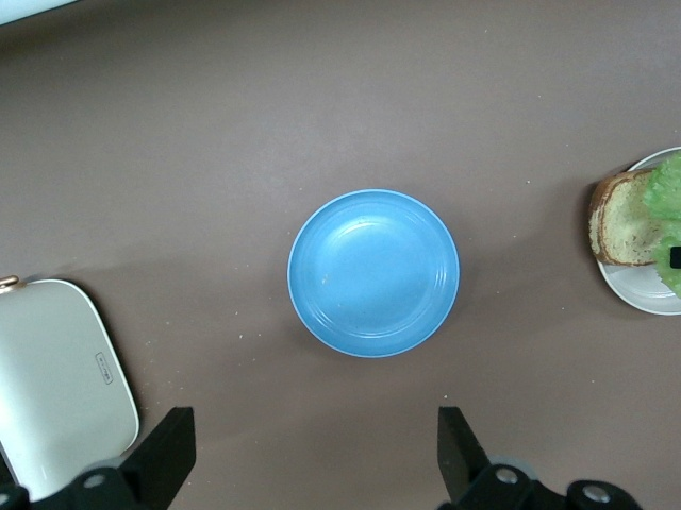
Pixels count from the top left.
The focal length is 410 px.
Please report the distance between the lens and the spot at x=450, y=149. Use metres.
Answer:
It's about 0.481 m away.
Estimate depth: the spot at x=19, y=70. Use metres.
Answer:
Depth: 0.461 m.
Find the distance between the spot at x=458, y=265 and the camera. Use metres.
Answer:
It's roughly 0.477 m from the lens.
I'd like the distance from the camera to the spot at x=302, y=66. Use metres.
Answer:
It's about 0.465 m away.
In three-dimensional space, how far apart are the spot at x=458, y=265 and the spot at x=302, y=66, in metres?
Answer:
Just about 0.288 m.
